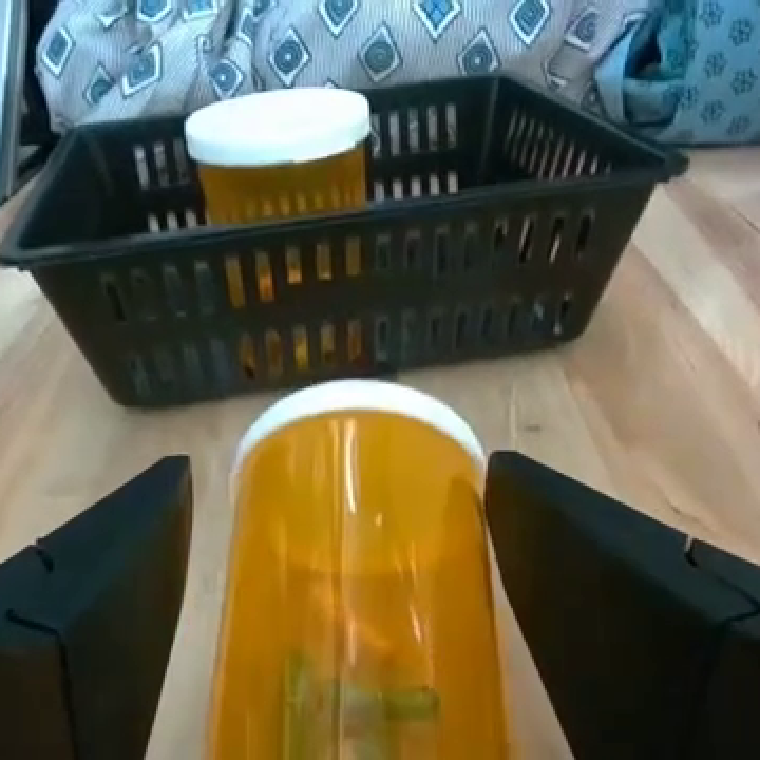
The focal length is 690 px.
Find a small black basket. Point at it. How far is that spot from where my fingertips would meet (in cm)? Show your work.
Where the fingertips would meet: at (354, 497), depth ≈ 10.9 cm
Small black basket: at (454, 275), depth ≈ 16.7 cm
Ahead = object depth − fingertip depth = 16.7 − 10.9 = 5.8 cm
Right of the fingertips ≈ 3.0 cm
Down from the fingertips ≈ -4.4 cm
Straight-line distance = √(ahead² + right² + down²) = √(5.8² + 3.0² + (-4.4)²) = 7.9 cm
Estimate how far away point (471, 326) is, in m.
0.179
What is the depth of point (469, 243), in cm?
16.0
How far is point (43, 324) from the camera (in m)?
0.235
